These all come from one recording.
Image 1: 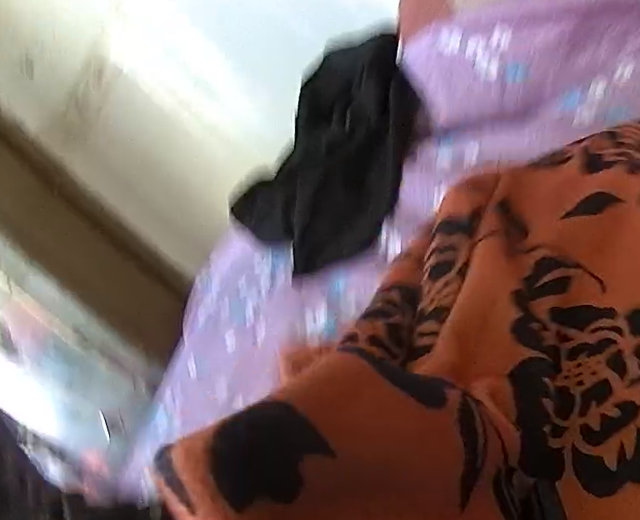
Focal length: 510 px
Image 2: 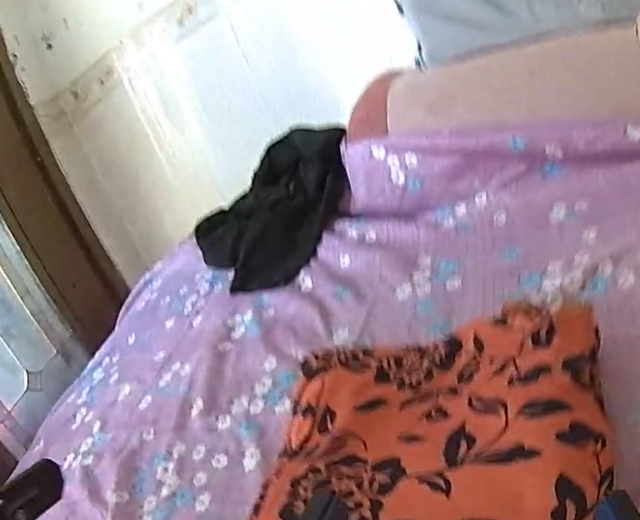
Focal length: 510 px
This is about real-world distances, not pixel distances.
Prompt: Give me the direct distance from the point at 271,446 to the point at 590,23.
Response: I'd say 78.1 centimeters.

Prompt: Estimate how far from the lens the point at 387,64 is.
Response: Somewhere near 100.9 centimeters.

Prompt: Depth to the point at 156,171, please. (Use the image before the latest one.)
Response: 121.1 centimeters, roughly.

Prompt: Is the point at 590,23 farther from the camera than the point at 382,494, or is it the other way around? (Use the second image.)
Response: The point at 590,23, it's more distant.

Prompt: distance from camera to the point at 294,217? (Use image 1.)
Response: Estimated at 57.4 centimeters.

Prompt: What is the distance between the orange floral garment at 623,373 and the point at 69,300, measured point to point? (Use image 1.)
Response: Around 115.9 centimeters, point to point.

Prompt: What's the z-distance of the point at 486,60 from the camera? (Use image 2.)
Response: 76.6 centimeters from the camera.

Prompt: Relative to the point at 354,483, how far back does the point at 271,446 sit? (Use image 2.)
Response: Looks like 14.9 centimeters.

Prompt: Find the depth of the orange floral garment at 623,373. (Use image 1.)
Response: The camera is 12.0 centimeters from the orange floral garment at 623,373.

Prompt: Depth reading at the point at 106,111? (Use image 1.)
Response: I'd say 112.8 centimeters.

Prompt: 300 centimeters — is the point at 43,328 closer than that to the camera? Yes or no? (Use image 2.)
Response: yes

